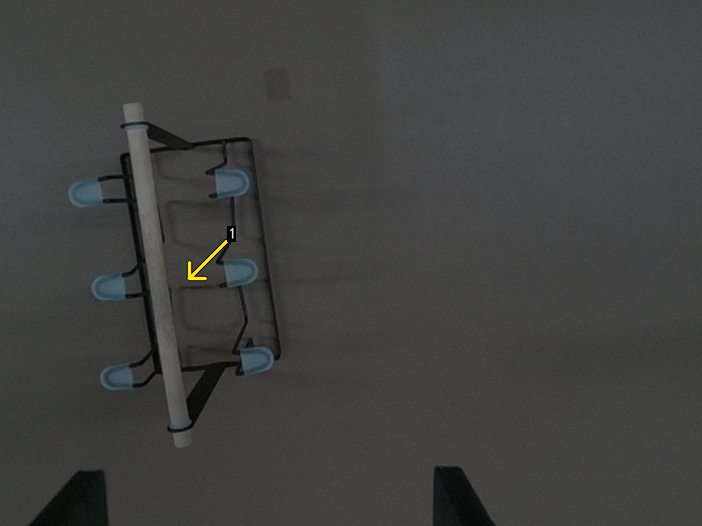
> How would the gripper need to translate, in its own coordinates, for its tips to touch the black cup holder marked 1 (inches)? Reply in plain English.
Travel 4 inches to the left, 1 inch up and 16 inches forward.
